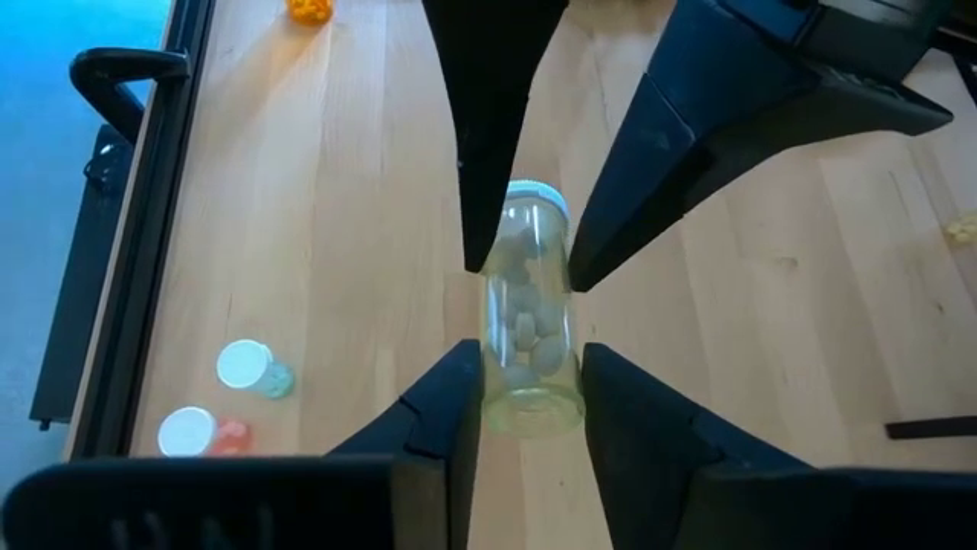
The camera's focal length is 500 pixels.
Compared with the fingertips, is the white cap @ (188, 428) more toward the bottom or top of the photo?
bottom
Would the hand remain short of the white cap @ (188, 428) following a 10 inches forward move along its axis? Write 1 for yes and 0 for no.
0
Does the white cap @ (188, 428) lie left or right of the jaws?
left
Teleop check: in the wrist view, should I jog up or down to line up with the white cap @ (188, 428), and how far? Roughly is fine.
5 inches down
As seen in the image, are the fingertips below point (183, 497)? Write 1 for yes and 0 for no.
0
